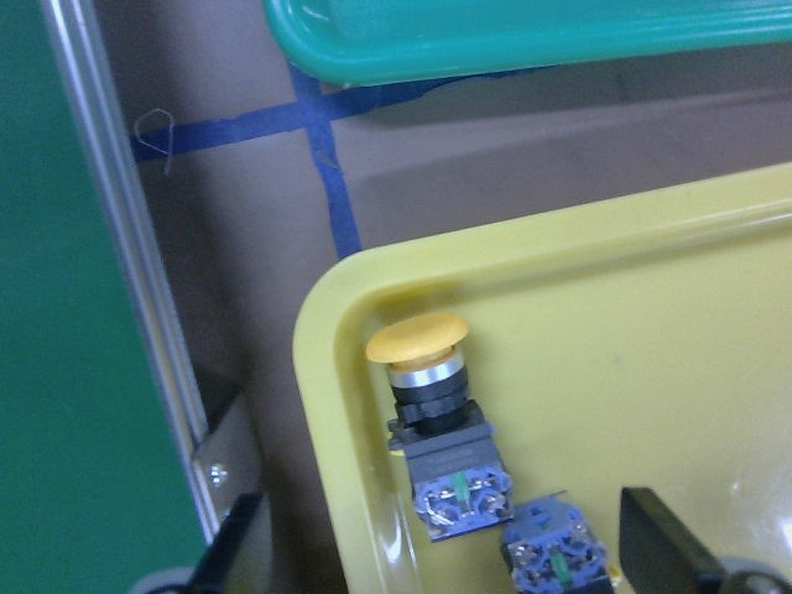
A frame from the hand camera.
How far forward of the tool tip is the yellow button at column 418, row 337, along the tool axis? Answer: around 53 mm
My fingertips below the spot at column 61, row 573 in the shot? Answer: no
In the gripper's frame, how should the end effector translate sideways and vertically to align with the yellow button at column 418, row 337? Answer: left: 5 mm; up: 37 mm
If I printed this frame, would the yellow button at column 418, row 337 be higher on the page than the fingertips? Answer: yes
